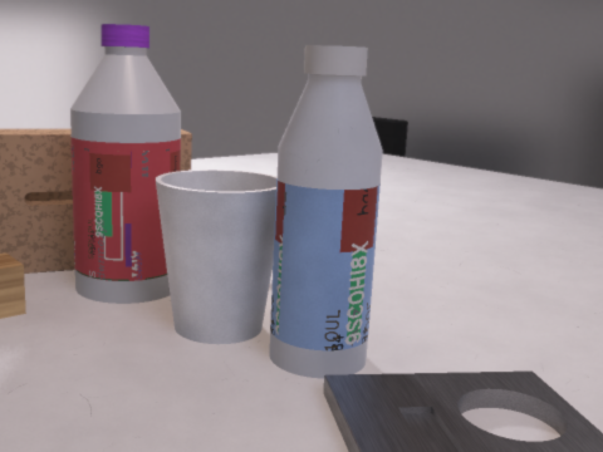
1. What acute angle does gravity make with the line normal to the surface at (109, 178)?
90°
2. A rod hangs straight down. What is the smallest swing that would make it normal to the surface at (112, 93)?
57°
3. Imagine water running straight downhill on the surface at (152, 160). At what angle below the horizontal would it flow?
90°
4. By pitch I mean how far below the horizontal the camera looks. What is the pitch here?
13°
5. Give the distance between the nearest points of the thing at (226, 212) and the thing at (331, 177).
4 millimeters
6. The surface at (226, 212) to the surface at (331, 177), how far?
62 millimeters
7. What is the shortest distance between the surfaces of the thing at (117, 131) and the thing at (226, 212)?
22 millimeters
